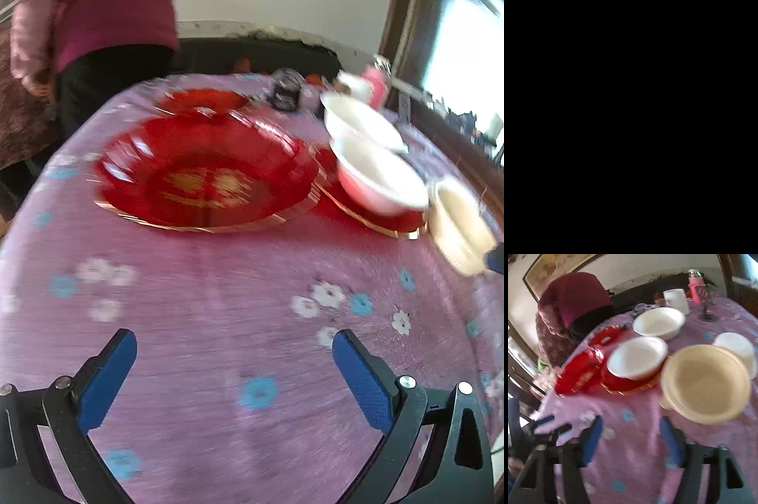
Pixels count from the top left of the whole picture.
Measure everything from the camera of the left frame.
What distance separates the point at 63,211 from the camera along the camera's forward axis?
0.176 metres

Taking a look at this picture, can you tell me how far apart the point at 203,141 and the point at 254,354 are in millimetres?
218

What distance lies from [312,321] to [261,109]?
394mm

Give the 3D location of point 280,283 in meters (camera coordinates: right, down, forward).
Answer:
(0.022, 0.023, 0.175)

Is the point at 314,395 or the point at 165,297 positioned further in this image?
the point at 165,297

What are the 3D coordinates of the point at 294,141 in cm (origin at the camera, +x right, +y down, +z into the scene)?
(4.5, -11.2, 22.2)

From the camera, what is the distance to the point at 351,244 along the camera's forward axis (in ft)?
0.692

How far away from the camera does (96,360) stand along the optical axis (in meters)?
0.071

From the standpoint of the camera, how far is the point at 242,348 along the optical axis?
0.141m

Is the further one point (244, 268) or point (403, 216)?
point (403, 216)

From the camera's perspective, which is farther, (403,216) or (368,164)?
(368,164)

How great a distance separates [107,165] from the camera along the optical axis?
0.566 feet

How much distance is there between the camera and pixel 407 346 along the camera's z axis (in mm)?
155

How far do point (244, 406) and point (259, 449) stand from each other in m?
0.029

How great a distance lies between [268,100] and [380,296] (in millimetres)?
415

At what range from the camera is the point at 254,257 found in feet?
0.606

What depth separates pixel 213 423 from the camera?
0.359ft
